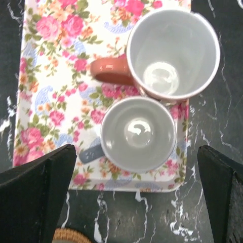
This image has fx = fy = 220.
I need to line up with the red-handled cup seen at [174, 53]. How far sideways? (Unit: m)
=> right: 0.042 m
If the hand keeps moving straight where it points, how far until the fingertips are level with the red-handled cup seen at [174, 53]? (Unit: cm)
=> 14.5 cm
